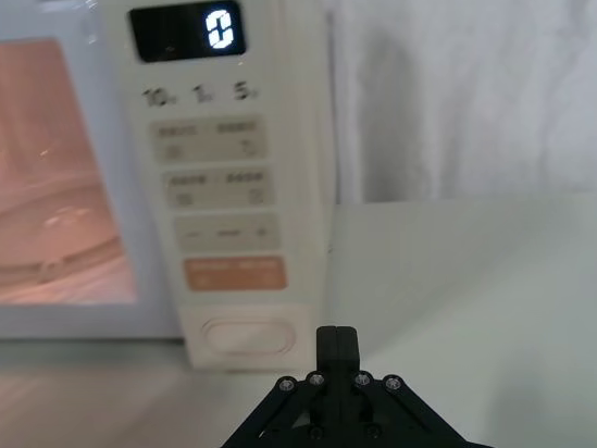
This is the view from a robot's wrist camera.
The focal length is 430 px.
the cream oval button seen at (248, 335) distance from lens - 263 millimeters
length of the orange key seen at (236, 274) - 58 millimeters
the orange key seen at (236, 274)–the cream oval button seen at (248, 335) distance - 45 millimeters
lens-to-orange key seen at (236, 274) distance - 244 millimeters
